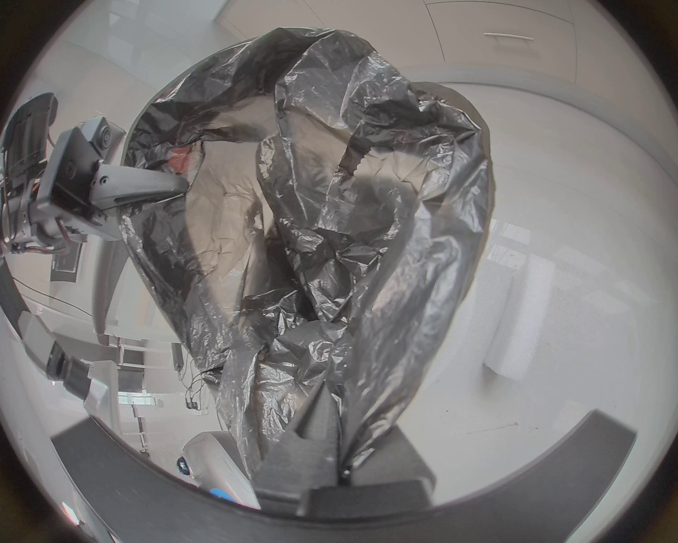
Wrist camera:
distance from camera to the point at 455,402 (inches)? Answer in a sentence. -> Along the camera's viewing axis, the point at 455,402 is 9.6 inches out.
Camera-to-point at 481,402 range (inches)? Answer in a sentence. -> Along the camera's viewing axis, the point at 481,402 is 8.7 inches out.
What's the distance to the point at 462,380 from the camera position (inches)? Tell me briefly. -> The depth of the point at 462,380 is 9.9 inches.
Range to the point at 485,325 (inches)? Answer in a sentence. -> The camera is separated from the point at 485,325 by 10.2 inches.
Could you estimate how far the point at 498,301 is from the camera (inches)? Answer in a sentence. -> The distance between the camera and the point at 498,301 comes out to 10.1 inches.
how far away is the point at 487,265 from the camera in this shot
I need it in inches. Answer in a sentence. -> In camera coordinates, the point at 487,265 has a depth of 11.1 inches.
